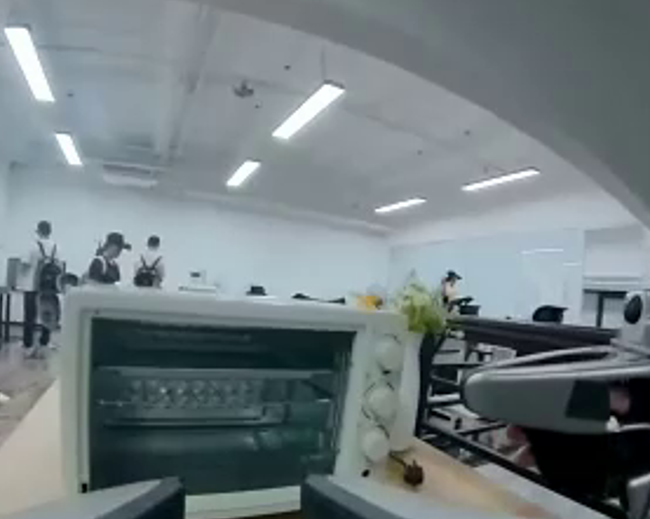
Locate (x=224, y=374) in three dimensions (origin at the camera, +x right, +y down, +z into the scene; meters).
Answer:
(-0.118, 0.137, 0.393)

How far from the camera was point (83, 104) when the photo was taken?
3823mm

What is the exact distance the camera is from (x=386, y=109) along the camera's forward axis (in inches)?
172.37

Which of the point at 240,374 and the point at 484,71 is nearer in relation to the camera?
the point at 240,374

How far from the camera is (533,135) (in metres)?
2.30

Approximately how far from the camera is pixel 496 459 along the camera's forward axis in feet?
3.18

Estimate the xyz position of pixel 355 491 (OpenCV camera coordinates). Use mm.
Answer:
(10, 59, 80)

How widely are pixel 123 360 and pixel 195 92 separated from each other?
4.51 m

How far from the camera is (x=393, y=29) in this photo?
147.4 cm

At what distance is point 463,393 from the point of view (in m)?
0.18

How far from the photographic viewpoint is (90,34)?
2713 millimetres

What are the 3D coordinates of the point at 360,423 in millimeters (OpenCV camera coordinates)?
(52, 212, 435)

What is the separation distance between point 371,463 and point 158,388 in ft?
1.00

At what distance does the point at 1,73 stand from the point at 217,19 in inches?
93.01

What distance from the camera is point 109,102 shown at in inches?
154.57

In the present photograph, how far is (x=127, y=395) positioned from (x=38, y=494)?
0.611ft

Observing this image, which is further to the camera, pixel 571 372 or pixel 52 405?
pixel 52 405

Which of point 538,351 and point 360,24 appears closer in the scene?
point 538,351

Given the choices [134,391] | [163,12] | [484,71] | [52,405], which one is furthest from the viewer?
[163,12]

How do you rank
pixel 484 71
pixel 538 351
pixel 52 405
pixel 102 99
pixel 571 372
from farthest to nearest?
1. pixel 102 99
2. pixel 484 71
3. pixel 538 351
4. pixel 52 405
5. pixel 571 372

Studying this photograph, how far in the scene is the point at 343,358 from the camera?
0.45 meters

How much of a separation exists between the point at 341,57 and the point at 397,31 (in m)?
2.28

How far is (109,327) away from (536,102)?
245.9 cm
